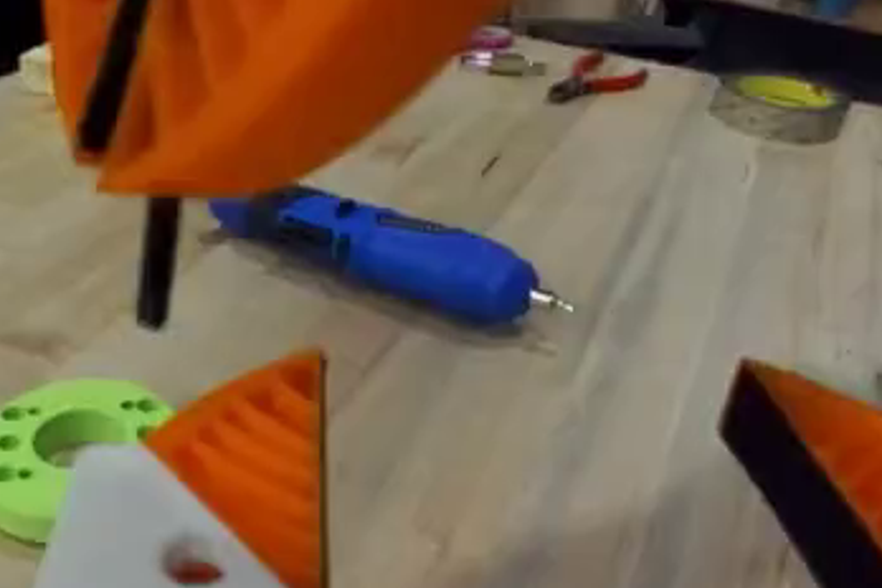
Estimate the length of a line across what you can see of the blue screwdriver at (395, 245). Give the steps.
True span ≈ 4.3 cm
Endpoints: (380, 287), (406, 215)
Apparent span = √((406 - 380)² + (287 - 215)²) = 77 px
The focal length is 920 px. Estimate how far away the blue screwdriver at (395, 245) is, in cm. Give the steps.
Distance = focal length × true span / apparent span = 920 × 4.3 / 77 = 51.4 cm
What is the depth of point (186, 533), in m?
0.14
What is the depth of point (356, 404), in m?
0.45
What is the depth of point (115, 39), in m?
0.11
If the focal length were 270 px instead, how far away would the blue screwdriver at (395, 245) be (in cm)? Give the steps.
Distance = focal length × true span / apparent span = 270 × 4.3 / 77 = 15.1 cm
